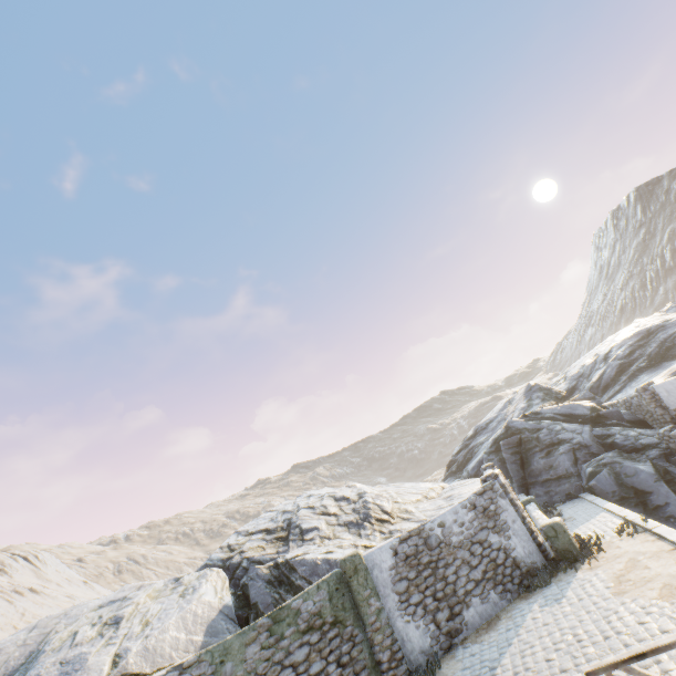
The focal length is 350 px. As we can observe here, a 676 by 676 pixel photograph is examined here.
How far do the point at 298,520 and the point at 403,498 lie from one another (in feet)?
26.9

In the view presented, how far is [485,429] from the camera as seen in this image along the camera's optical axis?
29.9 meters

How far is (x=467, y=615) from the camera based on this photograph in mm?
10357

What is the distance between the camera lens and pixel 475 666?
854cm

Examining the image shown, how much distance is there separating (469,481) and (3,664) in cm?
2256

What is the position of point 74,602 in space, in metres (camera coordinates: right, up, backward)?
(-28.95, -29.14, -39.45)

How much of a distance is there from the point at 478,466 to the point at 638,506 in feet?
32.4

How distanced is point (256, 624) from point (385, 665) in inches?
139

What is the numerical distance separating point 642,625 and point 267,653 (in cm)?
841

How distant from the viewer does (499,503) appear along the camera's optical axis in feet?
40.2

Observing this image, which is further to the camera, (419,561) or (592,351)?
(592,351)

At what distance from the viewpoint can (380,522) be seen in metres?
17.8

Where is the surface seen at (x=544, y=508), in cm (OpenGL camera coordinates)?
(1088, -898, -1867)

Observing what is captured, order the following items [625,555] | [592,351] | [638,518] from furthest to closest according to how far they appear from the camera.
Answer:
1. [592,351]
2. [638,518]
3. [625,555]

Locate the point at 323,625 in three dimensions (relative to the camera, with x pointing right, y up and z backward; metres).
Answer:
(-0.38, -7.73, -9.60)

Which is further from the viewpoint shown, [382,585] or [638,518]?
[638,518]

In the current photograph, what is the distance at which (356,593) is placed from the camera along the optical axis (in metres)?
9.99

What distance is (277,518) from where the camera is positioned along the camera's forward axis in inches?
829

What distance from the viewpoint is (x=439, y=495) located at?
76.3 feet

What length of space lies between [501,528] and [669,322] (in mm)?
26291

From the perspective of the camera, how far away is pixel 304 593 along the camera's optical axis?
990cm

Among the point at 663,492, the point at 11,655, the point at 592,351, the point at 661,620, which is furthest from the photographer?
the point at 592,351

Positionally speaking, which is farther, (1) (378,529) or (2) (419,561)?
(1) (378,529)
